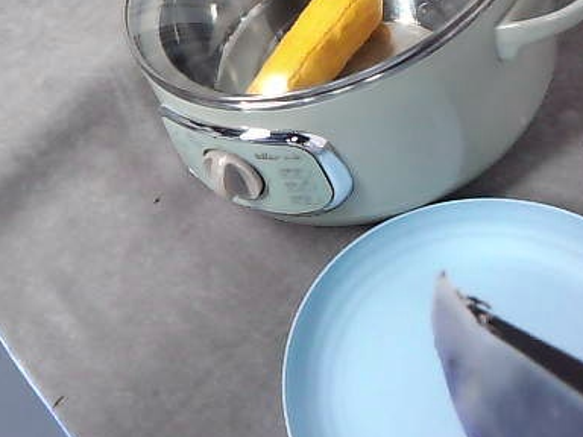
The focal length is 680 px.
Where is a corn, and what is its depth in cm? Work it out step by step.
Position in the image: (339, 18)
Endpoints: (294, 24), (344, 64)
Size in pixels = √((344 − 294)² + (64 − 24)²) = 64 px
Physical size ≈ 4.1 cm
Distance from the camera = focal length × physical size ÷ size in pixels = 680 × 4.1 ÷ 64 = 43.6 cm
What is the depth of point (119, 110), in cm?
59.6
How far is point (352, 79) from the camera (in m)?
0.32
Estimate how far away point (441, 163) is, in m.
0.37
